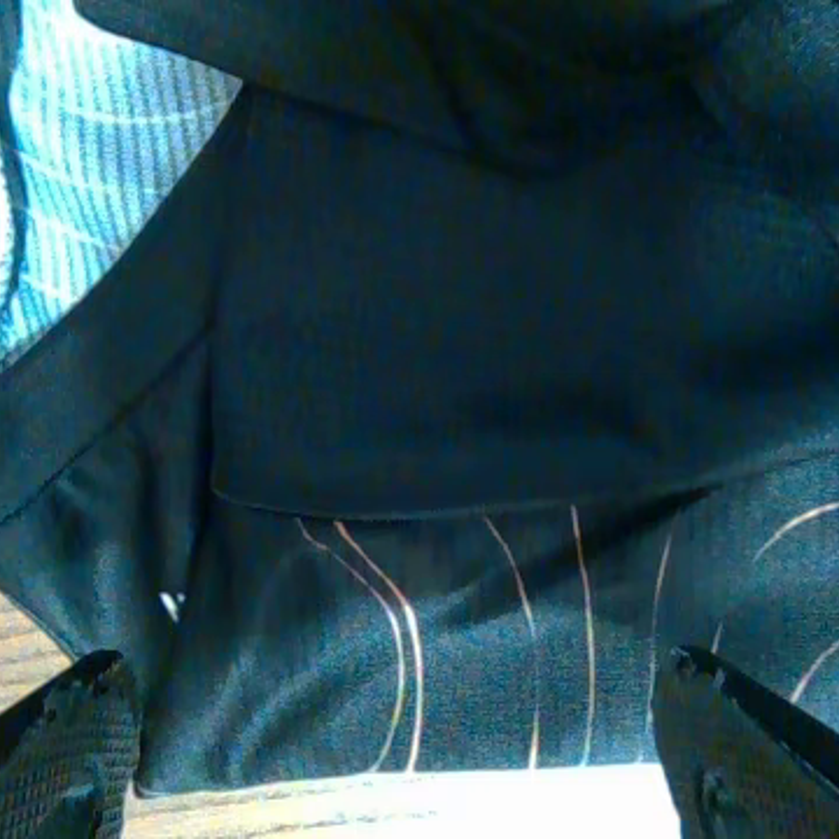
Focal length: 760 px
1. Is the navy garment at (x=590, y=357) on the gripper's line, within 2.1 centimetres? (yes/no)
no
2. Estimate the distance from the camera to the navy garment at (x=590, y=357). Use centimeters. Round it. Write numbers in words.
ten centimetres
